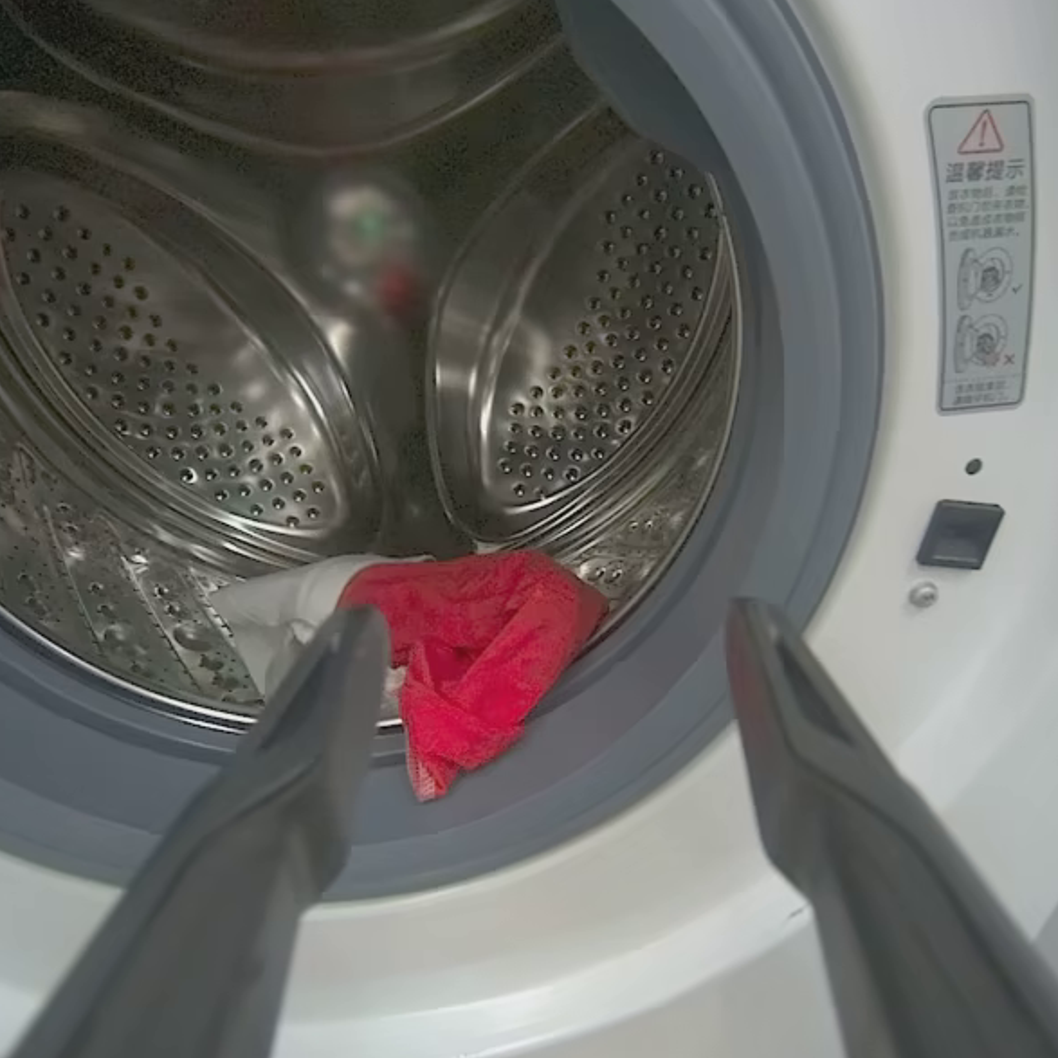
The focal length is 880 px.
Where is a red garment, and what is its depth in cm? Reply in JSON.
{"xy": [492, 617], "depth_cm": 31.8}
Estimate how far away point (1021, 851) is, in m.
0.307
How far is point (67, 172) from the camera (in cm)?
46.0
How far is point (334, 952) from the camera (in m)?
0.318
